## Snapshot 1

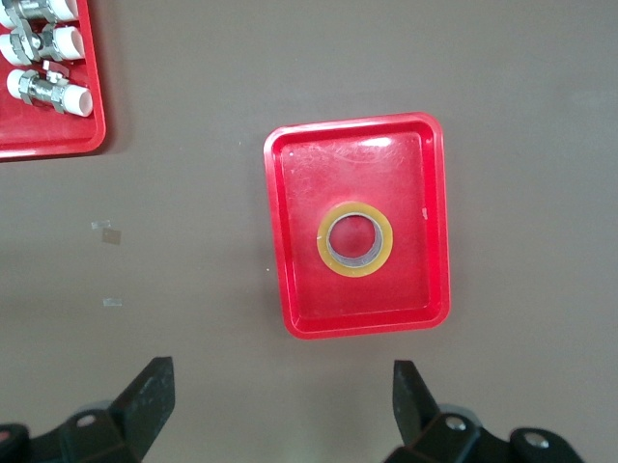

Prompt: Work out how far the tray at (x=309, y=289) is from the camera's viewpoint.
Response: about 613 mm

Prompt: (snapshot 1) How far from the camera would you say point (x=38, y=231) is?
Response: about 603 mm

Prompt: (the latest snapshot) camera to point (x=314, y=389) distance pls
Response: about 641 mm

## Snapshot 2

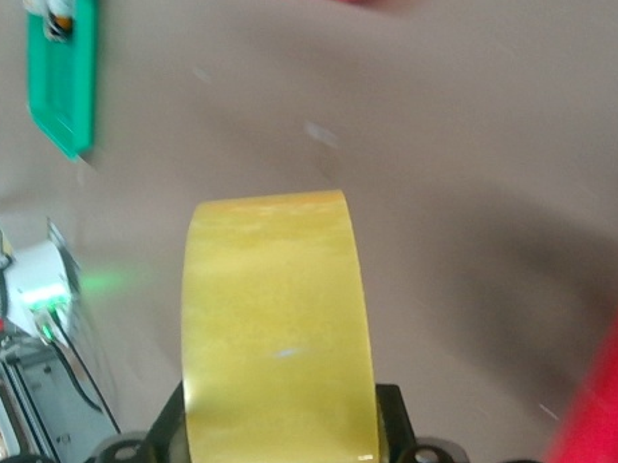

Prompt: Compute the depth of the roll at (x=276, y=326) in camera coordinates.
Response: about 142 mm

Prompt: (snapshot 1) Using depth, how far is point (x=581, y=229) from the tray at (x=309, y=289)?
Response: about 446 mm

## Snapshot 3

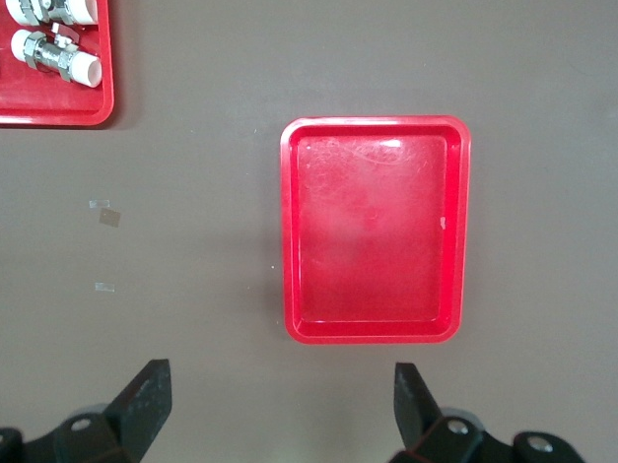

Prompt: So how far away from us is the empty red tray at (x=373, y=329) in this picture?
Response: about 584 mm

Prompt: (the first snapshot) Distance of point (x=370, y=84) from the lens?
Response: about 562 mm

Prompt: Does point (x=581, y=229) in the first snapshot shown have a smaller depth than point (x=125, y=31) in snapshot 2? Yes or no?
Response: yes

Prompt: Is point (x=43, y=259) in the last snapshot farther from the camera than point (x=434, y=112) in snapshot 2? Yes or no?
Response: yes

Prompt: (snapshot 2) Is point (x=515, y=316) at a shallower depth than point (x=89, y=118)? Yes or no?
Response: yes

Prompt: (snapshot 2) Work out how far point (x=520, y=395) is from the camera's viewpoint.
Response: about 344 mm

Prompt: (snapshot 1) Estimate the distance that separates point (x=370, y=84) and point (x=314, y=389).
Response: about 507 mm

